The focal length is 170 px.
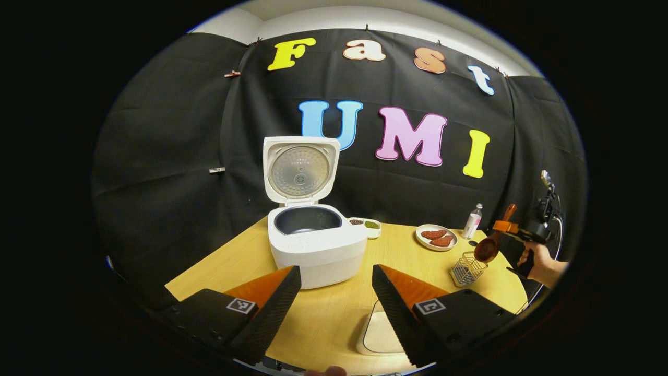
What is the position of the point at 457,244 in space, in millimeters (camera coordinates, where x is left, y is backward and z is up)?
(-563, -568, -273)

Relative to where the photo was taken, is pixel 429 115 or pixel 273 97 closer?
pixel 429 115

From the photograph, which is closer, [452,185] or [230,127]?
[452,185]

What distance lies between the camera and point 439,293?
7.7cm

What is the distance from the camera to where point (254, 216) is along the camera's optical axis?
1.019 metres

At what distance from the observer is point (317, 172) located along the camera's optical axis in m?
0.560

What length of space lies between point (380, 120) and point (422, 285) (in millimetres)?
806

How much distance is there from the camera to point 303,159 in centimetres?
51.3

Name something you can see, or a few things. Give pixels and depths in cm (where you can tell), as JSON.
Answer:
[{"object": "chopstick holder", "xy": [467, 269]}, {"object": "wooden spoon", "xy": [490, 243]}, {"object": "table", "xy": [334, 318]}, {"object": "rice cooker", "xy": [315, 245], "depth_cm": 32.5}]

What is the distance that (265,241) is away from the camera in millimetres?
585

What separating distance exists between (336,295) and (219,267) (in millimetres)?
369

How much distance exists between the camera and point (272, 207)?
979mm

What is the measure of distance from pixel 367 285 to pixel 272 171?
1.563 feet

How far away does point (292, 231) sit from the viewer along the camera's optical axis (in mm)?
554

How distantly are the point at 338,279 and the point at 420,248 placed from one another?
0.390m

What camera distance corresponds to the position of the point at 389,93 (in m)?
0.669

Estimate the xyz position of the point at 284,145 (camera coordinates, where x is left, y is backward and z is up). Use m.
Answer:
(0.146, -0.462, 0.153)

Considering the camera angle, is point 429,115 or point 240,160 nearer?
point 429,115
